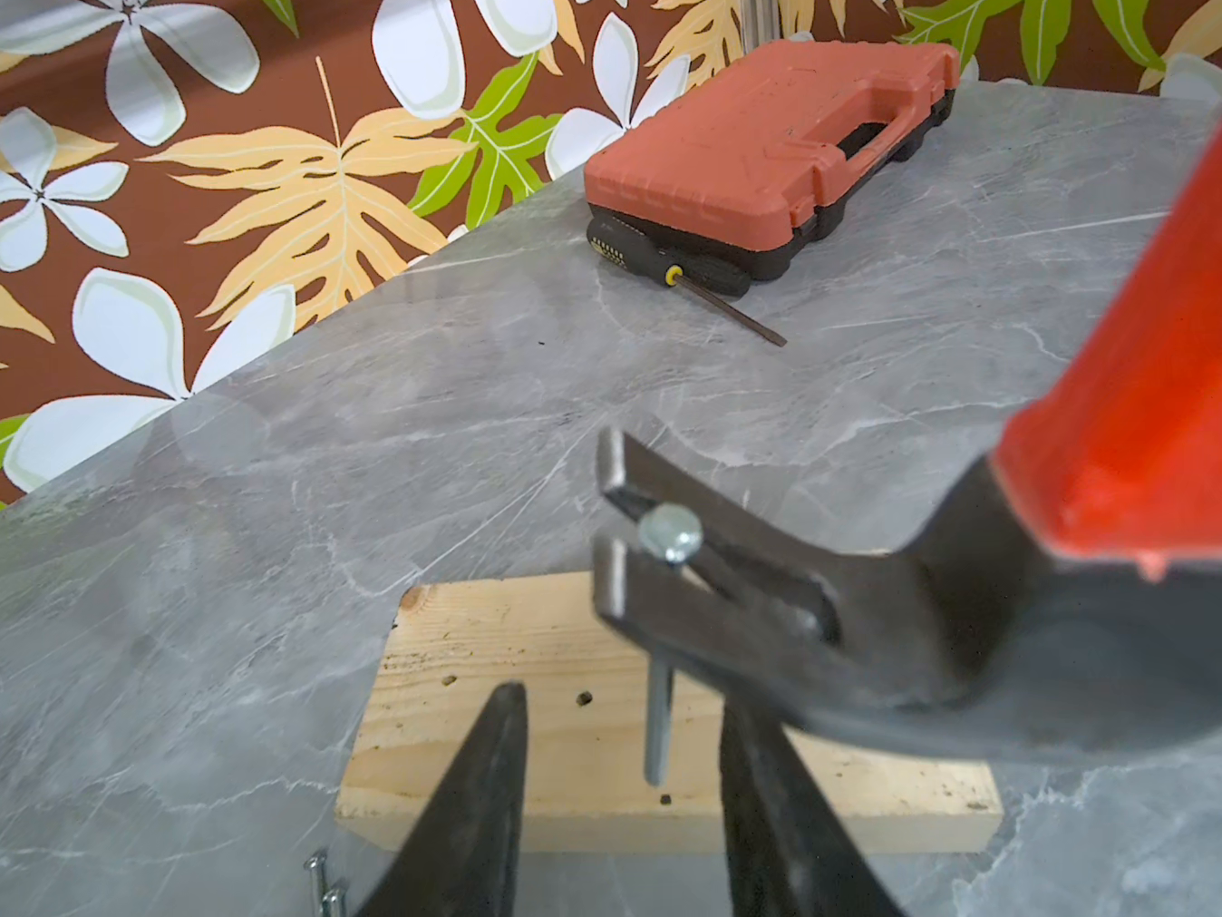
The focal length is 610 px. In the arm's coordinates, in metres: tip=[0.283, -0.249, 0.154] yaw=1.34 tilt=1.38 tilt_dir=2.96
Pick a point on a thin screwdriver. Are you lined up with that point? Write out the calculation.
Thin screwdriver: at (704, 288)
Spot straight below the gripper: below the picture
Gap right in the picture ≈ 0.031 m
Gap up in the picture ≈ 0.323 m
Picture right, in the arm's axes = (cos(yaw), sin(yaw)) = (cos(1.34), sin(1.34)) = (0.229, 0.973)
Picture up, in the arm's axes = (-sin(yaw), cos(yaw)) = (-0.973, 0.229)
Move = gap right * picture right + gap up * picture up = 0.031 * (0.229, 0.973) + 0.323 * (-0.973, 0.229) = (-0.307, 0.104) m
New position = tip + move = (0.283, -0.249) + (-0.307, 0.104) = (-0.024, -0.145) m
Length of the move = sqrt((-0.307)^2 + 0.104^2) = 0.324 m
Lined up (within 0.02 m)? 0.324 >= 0.02, so no
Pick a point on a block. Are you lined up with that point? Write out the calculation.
Block: at (509, 647)
Spot straight below the gripper: below the picture
Gap right in the picture ≈ -0.065 m
Gap up in the picture ≈ 0.075 m
Picture right, in the arm's axes = (cos(yaw), sin(yaw)) = (cos(1.34), sin(1.34)) = (0.229, 0.973)
Picture up, in the arm's axes = (-sin(yaw), cos(yaw)) = (-0.973, 0.229)
Move = gap right * picture right + gap up * picture up = -0.065 * (0.229, 0.973) + 0.075 * (-0.973, 0.229) = (-0.088, -0.046) m
New position = tip + move = (0.283, -0.249) + (-0.088, -0.046) = (0.195, -0.295) m
Length of the move = sqrt((-0.088)^2 + (-0.046)^2) = 0.099 m
Lined up (within 0.02 m)? 0.099 >= 0.02, so no
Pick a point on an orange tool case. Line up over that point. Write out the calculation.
Orange tool case: at (770, 145)
Spot straight below the gripper: below the picture
Gap right in the picture ≈ 0.092 m
Gap up in the picture ≈ 0.386 m
Picture right, in the arm's axes = (cos(yaw), sin(yaw)) = (cos(1.34), sin(1.34)) = (0.229, 0.973)
Picture up, in the arm's axes = (-sin(yaw), cos(yaw)) = (-0.973, 0.229)
Move = gap right * picture right + gap up * picture up = 0.092 * (0.229, 0.973) + 0.386 * (-0.973, 0.229) = (-0.355, 0.178) m
New position = tip + move = (0.283, -0.249) + (-0.355, 0.178) = (-0.072, -0.071) m
Length of the move = sqrt((-0.355)^2 + 0.178^2) = 0.397 m
Lined up already (within 0.02 m)? 0.397 >= 0.02, so no
